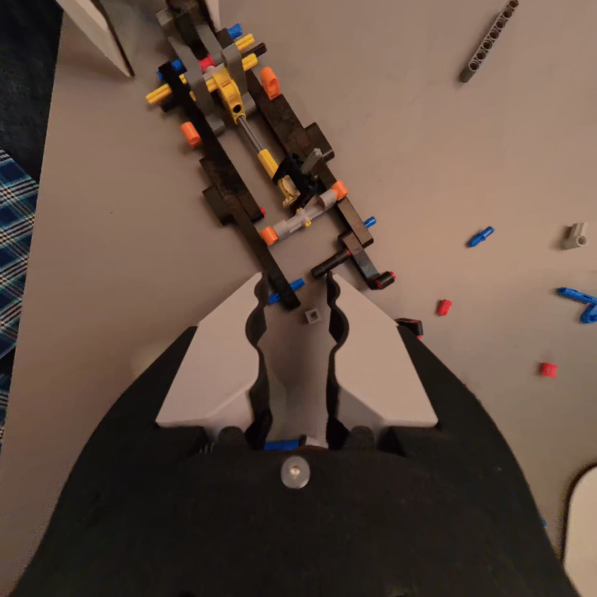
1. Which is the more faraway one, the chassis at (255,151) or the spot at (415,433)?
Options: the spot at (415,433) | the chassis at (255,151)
the chassis at (255,151)
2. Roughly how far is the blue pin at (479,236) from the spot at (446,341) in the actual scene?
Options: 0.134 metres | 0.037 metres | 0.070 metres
0.070 metres
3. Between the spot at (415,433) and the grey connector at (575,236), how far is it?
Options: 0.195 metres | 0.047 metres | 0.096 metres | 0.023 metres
0.195 metres
